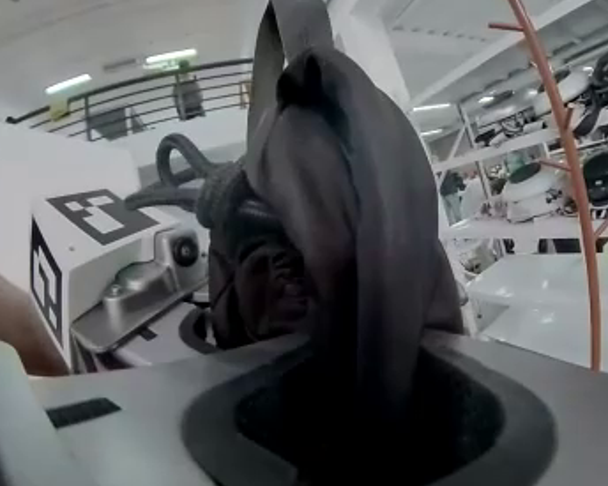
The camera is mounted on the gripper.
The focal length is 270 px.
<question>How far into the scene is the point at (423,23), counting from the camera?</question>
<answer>In camera coordinates, the point at (423,23) has a depth of 205.0 cm.</answer>
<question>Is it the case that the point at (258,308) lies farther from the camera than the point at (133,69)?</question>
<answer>no</answer>
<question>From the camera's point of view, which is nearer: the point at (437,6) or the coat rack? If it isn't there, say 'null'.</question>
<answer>Of the point at (437,6) and the coat rack, the camera is closer to the coat rack.</answer>
